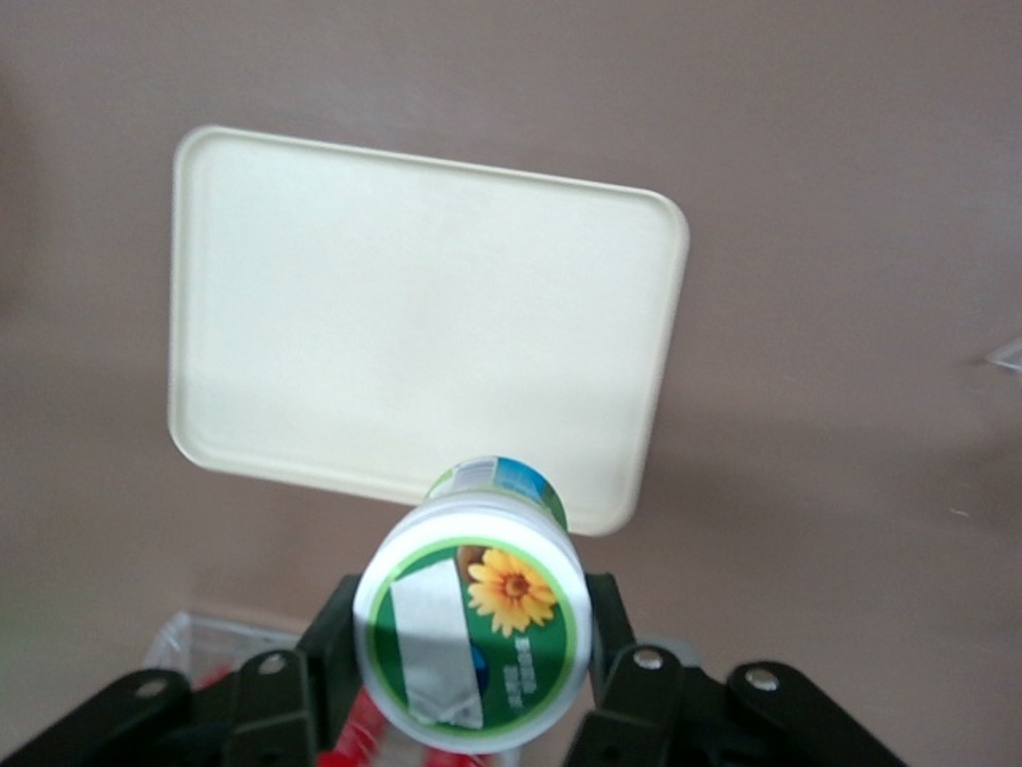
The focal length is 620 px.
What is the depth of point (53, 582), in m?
0.560
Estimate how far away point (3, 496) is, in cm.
54.4
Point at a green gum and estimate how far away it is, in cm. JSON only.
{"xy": [475, 617], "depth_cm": 13.3}
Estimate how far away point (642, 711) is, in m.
0.090
